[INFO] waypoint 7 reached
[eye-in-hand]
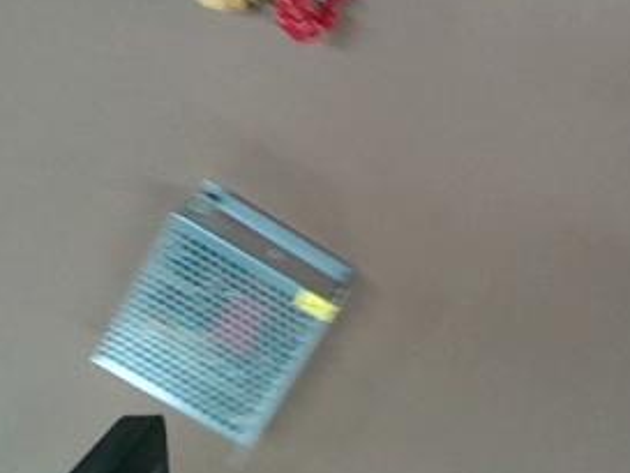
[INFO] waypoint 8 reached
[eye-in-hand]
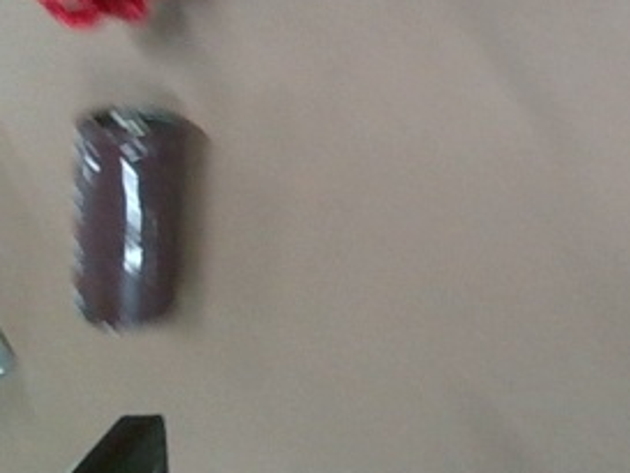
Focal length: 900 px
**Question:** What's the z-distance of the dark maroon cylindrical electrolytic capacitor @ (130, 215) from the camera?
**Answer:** 276 millimeters

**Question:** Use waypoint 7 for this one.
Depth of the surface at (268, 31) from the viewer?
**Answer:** 482 millimeters

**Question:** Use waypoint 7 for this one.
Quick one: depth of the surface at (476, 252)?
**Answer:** 499 millimeters

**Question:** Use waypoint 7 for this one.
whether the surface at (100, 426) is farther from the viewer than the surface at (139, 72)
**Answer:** yes

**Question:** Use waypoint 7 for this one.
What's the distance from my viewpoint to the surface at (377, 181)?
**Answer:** 499 millimeters

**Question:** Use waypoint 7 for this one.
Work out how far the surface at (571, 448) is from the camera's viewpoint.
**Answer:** 532 millimeters

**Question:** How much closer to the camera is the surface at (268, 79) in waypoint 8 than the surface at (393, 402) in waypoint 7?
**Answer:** 285 millimeters

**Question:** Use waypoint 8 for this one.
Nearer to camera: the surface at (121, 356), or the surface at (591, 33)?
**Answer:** the surface at (591, 33)

